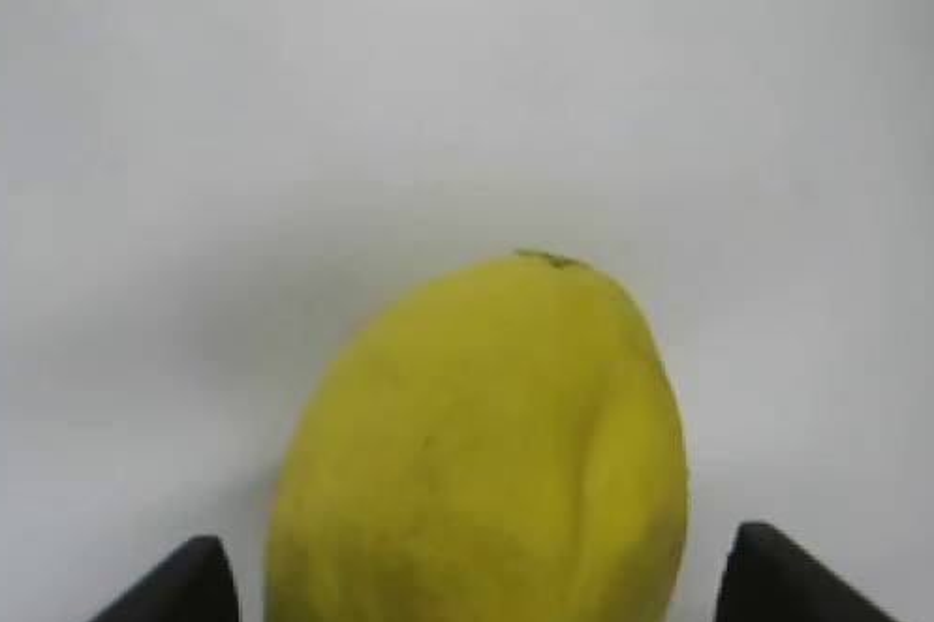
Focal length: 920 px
> The lemon seen at (480, 536): how far above or below the gripper axis, as the wrist camera sees it?
Up by 1.7 cm
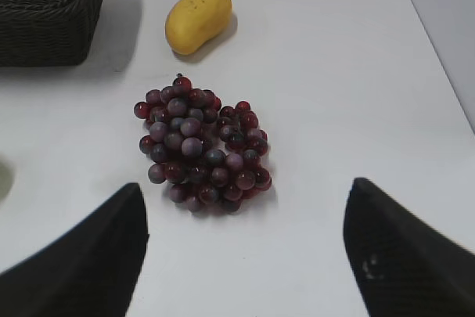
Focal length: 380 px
> The mango: how far above or below the gripper axis, as the wrist camera sees it?
Up by 0.8 cm
